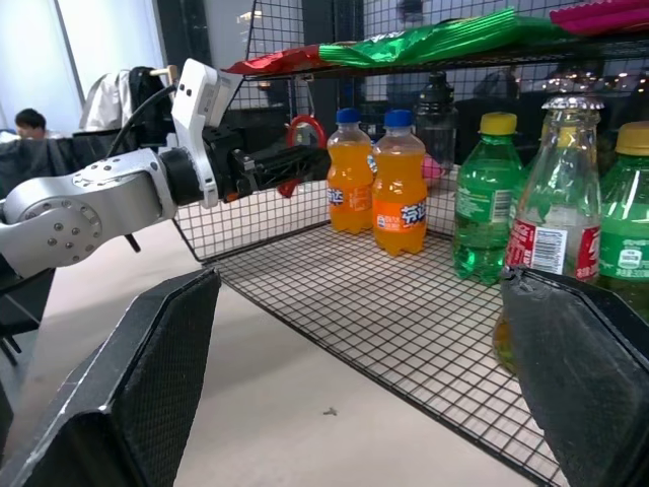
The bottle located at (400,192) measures 6cm across.
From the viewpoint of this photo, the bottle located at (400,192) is 44cm away.
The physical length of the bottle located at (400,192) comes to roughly 16cm.
